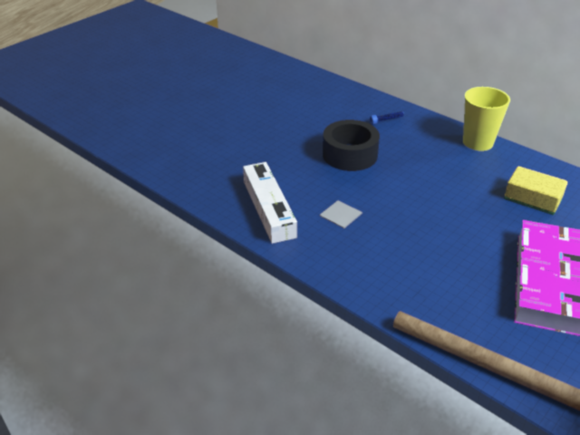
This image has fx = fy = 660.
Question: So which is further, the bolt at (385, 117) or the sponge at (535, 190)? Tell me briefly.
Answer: Farther: the bolt

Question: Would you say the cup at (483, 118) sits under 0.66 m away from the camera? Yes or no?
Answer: No.

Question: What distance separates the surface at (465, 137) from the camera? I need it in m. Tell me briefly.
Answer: Estimated at 1.29 m.

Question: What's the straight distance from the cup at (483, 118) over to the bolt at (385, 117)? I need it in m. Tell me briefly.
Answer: roughly 0.21 m

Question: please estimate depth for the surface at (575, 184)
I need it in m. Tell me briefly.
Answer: Depth: 1.20 m.

